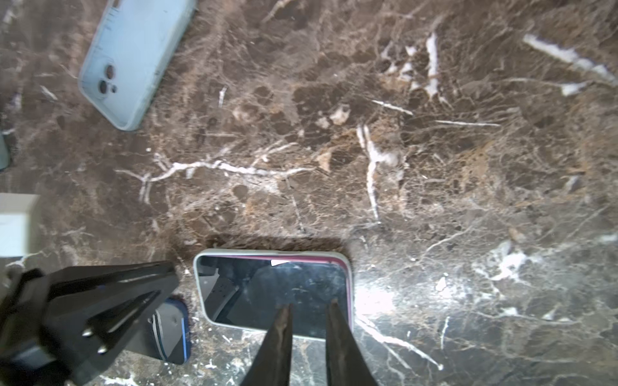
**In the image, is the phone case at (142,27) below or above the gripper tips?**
In the image, the phone case at (142,27) is above the gripper tips.

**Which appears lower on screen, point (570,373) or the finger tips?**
In the frame, point (570,373) appears lower than the finger tips.

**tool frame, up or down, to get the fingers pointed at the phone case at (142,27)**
Go up.

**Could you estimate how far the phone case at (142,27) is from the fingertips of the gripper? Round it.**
Something like 0.28 meters.

